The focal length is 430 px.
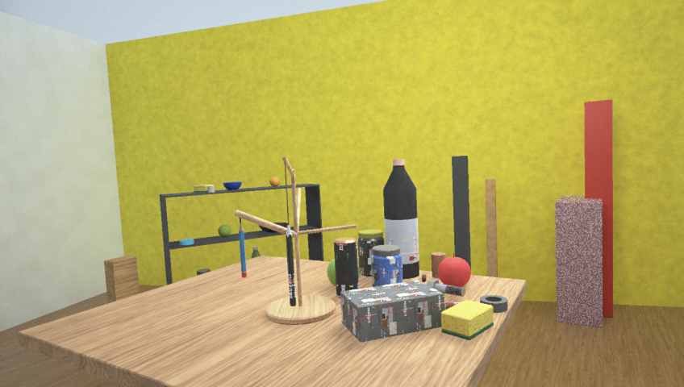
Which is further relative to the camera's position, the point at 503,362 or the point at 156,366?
the point at 503,362

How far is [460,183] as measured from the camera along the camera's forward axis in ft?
8.531

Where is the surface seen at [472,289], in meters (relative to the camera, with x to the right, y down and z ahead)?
(0.303, 0.224, 0.997)

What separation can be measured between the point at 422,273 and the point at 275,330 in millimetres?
491

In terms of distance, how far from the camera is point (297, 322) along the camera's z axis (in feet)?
2.724

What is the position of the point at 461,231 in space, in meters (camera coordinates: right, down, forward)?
(0.733, 0.234, 2.624)

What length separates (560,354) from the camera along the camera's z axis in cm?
250.6

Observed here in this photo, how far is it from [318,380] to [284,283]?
526mm

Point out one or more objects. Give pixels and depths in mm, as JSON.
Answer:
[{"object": "bolt", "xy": [446, 289], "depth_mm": 952}, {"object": "bottle", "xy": [402, 218], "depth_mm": 1101}, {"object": "pencil", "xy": [242, 251], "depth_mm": 886}]

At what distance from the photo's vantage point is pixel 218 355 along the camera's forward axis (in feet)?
2.338

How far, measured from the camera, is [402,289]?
82.5 centimetres

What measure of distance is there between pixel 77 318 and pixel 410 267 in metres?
0.780

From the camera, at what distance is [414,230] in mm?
1117

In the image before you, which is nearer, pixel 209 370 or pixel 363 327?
pixel 209 370

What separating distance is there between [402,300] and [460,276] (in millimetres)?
281

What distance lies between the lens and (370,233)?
114.3cm

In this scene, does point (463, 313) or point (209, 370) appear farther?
point (463, 313)

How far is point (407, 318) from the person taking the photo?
0.764 meters
